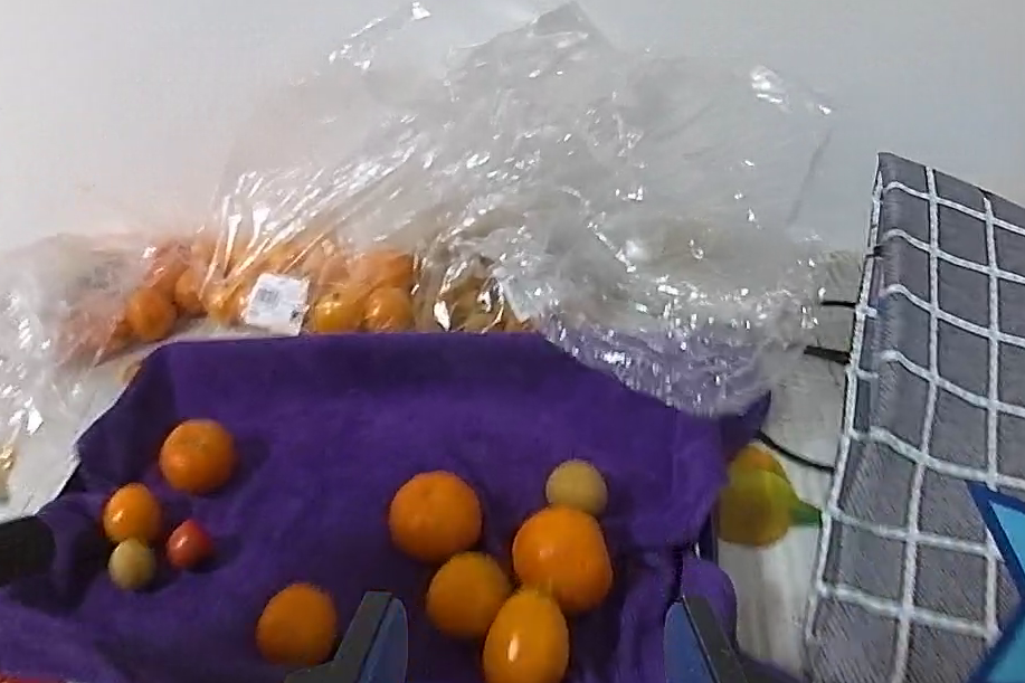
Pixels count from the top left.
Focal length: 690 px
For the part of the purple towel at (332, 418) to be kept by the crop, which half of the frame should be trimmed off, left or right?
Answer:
Right.
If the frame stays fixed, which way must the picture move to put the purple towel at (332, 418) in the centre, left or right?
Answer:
Right.
